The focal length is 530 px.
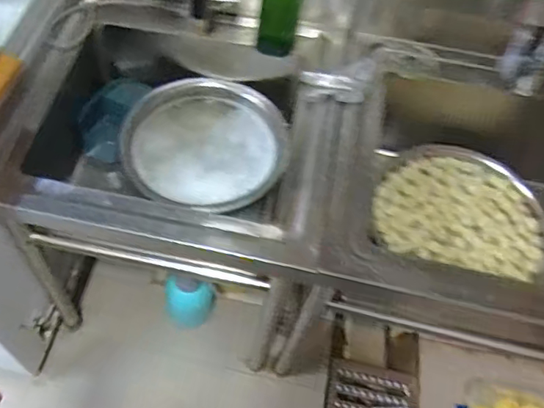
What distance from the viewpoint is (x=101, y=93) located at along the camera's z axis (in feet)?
3.933

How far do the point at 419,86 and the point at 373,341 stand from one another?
86.6cm

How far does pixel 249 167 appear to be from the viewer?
3.732ft

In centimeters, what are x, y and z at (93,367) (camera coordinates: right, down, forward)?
(-53.0, 48.5, 154.6)

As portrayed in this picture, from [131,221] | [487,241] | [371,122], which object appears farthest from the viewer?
[487,241]

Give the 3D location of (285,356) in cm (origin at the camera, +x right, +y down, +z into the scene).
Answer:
(3.3, 42.3, 150.8)

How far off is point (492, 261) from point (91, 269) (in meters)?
1.142

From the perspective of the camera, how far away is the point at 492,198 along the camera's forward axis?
3.909 feet

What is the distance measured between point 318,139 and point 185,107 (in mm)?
375

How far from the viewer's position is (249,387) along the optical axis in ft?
5.129

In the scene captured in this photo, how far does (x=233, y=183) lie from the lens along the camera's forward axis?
1112mm

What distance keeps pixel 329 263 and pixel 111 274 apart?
3.219ft

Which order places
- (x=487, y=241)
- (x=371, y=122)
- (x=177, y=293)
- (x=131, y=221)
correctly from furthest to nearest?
(x=177, y=293), (x=487, y=241), (x=371, y=122), (x=131, y=221)

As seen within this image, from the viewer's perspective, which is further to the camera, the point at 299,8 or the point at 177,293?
the point at 177,293

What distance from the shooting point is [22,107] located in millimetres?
995

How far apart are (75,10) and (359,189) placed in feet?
2.378

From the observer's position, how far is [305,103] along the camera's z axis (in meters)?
1.024

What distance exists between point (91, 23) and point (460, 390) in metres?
1.327

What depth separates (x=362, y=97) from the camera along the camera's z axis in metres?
1.046

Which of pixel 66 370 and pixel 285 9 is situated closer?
pixel 285 9

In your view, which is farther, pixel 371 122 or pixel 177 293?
pixel 177 293

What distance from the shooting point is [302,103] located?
1029 millimetres

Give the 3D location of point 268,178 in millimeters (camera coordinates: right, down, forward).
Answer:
(-10, -52, 1106)
